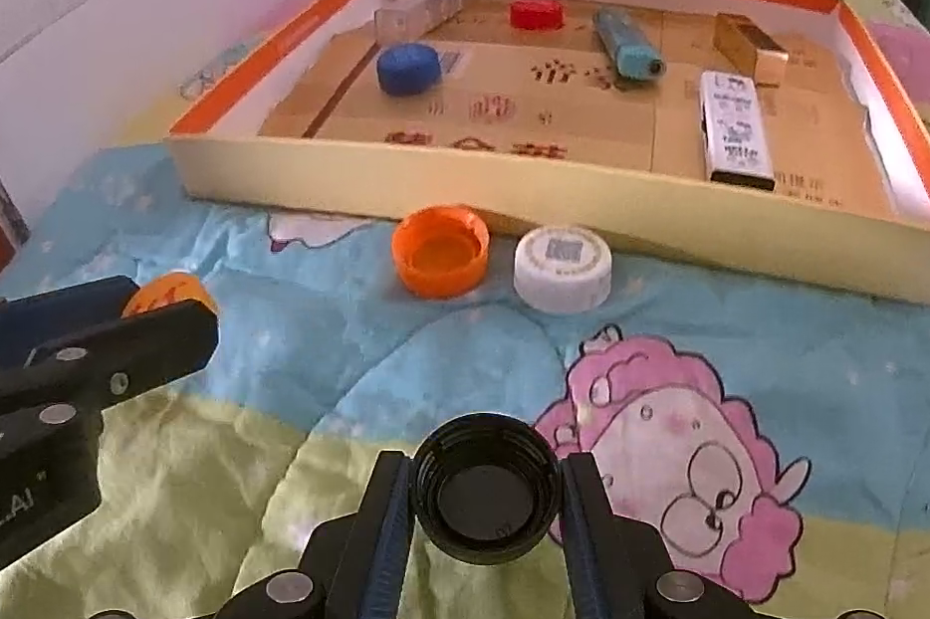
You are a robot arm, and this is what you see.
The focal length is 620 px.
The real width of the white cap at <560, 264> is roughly 29 millimeters.
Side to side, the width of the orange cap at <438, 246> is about 31 millimeters.
